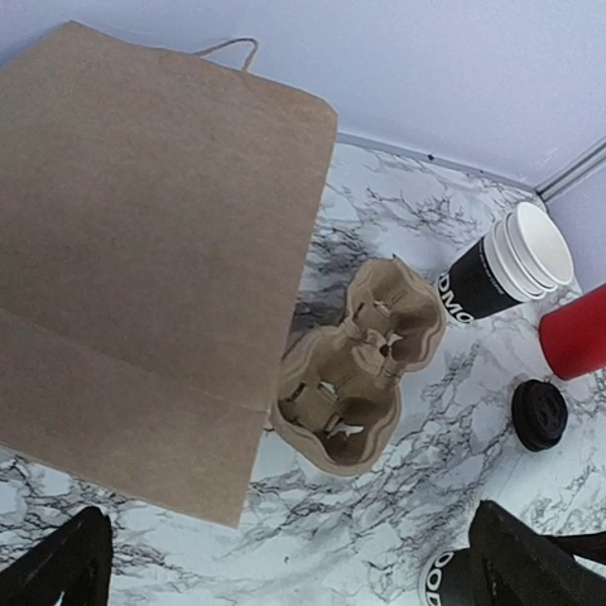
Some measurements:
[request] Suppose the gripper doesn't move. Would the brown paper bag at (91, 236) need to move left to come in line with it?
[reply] No
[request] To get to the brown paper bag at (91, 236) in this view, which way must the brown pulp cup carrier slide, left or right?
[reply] left
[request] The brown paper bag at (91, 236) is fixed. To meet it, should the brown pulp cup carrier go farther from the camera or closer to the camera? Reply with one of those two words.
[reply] closer
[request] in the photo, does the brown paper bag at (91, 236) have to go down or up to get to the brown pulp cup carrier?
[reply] down
